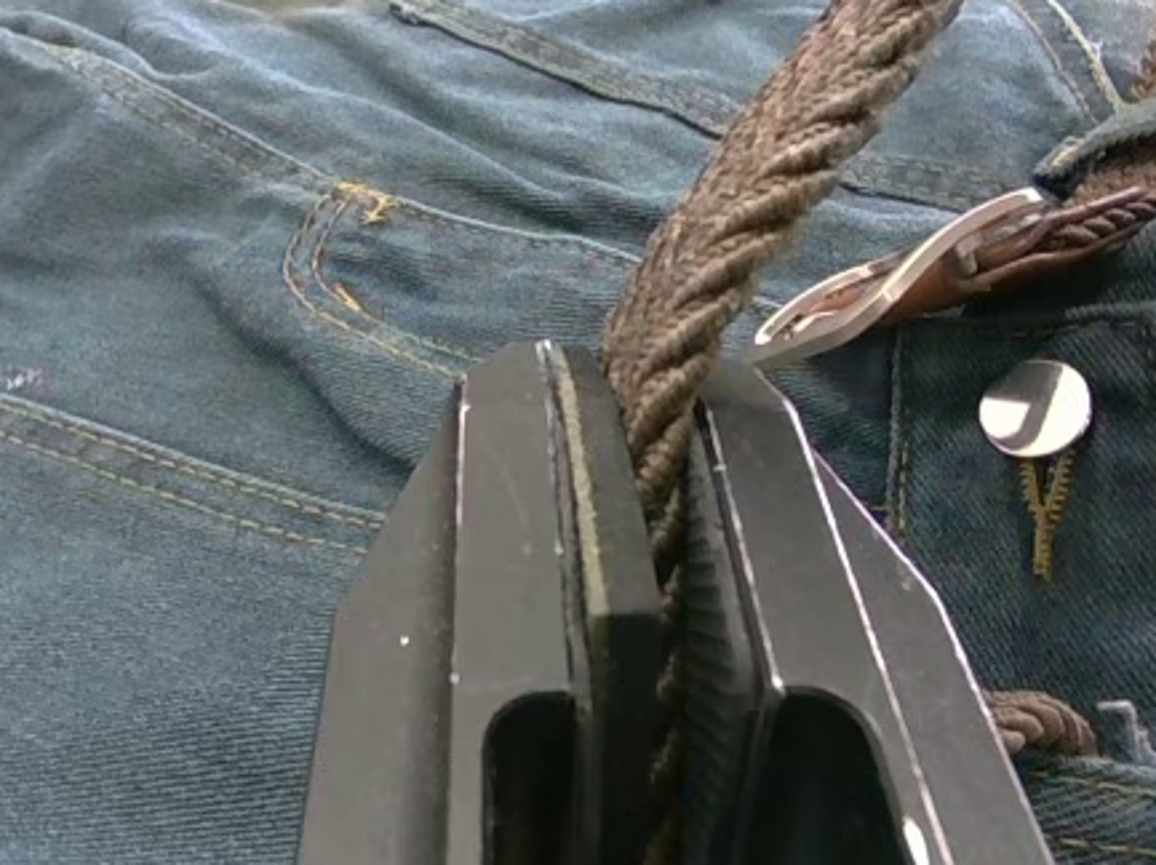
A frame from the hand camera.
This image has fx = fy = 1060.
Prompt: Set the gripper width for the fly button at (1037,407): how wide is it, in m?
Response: Somewhere near 0.018 meters.

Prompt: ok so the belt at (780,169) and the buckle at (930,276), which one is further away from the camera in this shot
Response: The buckle is further.

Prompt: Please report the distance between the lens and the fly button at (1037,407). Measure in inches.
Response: Roughly 6.4 inches.

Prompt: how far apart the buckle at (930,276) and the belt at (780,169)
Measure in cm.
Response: ~11.0 centimeters

